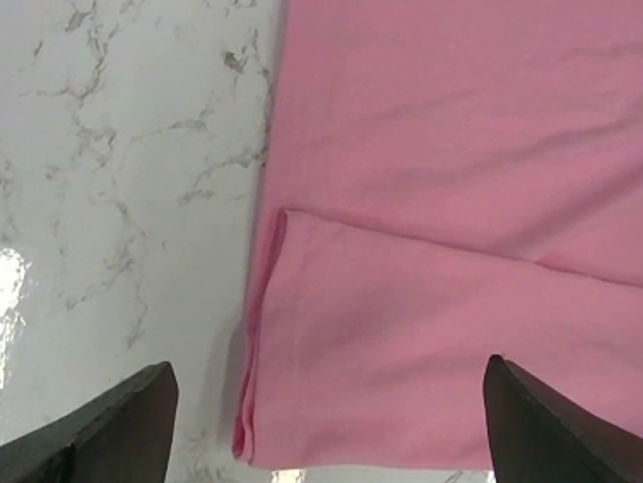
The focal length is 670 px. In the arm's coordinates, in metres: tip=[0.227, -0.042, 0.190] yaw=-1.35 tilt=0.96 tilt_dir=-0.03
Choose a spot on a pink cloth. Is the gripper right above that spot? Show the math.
Pink cloth: pixel (570, 148)
Going straight down, the gripper lands at: (206, 348)
Error right in the picture ≈ 0.209 m
Error up in the picture ≈ 0.112 m
Picture right, in the arm's axes = (cos(yaw), sin(yaw)) = (cos(-1.35), sin(-1.35)) = (0.219, -0.976)
Picture up, in the arm's axes = (-sin(yaw), cos(yaw)) = (0.976, 0.219)
Move = error right × picture right + error up × picture up = 0.209 × (0.219, -0.976) + 0.112 × (0.976, 0.219) = (0.155, -0.179) m
Goal = tip + move = (0.227, -0.042) + (0.155, -0.179) = (0.382, -0.221) m
Length of the move = √(0.155² + (-0.179)²) = 0.237 m
Lined up (within 0.02 m)? 0.237 ≥ 0.02, so no
